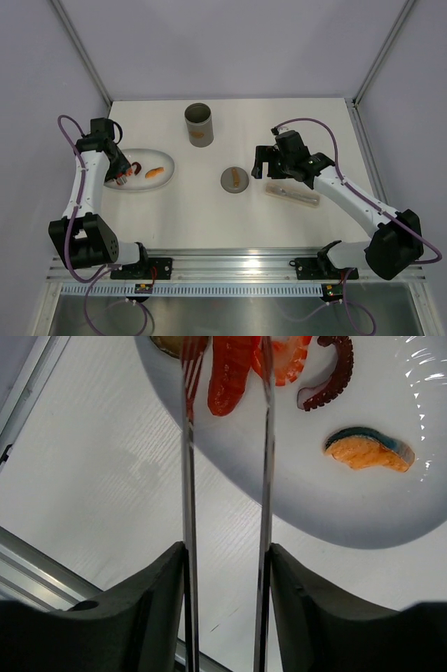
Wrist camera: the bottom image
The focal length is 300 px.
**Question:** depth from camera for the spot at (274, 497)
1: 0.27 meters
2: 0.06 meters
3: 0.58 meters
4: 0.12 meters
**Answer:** 1

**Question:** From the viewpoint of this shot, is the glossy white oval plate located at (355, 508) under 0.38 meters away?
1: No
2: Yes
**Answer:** 2

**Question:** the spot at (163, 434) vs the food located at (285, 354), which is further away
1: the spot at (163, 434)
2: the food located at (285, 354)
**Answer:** 1

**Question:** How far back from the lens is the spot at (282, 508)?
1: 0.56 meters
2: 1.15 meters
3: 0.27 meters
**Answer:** 3

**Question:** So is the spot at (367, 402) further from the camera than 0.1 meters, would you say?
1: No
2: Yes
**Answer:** 2

